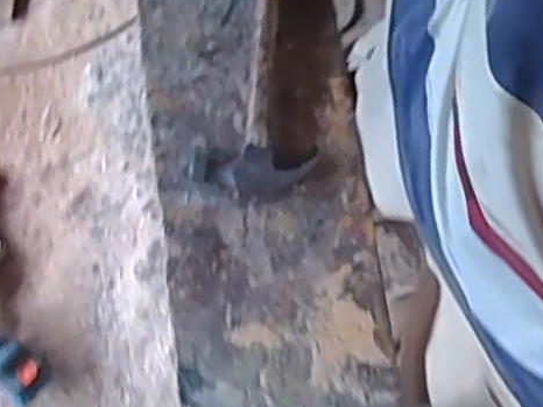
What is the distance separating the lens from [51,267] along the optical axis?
1382mm

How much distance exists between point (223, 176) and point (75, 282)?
741 millimetres

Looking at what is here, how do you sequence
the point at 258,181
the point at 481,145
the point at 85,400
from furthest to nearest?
1. the point at 85,400
2. the point at 258,181
3. the point at 481,145

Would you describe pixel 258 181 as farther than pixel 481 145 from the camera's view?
Yes

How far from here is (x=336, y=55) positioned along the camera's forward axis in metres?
0.80

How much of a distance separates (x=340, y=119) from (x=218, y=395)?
305 mm

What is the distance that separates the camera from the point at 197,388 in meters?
0.73

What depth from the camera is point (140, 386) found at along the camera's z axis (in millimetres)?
1361

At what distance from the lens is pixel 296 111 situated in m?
0.77

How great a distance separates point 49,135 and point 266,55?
0.77m

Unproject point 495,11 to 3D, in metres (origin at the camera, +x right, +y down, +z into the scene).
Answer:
(0.096, -0.083, 0.323)

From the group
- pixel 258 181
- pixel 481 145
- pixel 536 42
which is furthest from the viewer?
pixel 258 181

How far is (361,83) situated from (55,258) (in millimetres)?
832

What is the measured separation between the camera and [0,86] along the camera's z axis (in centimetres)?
139.5

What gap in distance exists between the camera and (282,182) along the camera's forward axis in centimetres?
74.9

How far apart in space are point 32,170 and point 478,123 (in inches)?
45.04

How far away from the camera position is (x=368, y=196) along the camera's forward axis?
2.532ft

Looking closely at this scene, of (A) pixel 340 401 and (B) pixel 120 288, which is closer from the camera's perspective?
(A) pixel 340 401

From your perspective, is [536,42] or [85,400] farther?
[85,400]

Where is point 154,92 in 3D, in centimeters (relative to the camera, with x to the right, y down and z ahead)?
(-12.2, -11.5, 75.8)

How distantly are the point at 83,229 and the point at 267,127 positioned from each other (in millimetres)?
732

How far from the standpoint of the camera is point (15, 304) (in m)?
1.37

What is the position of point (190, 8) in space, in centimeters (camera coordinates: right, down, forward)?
(-8.7, -20.9, 78.2)
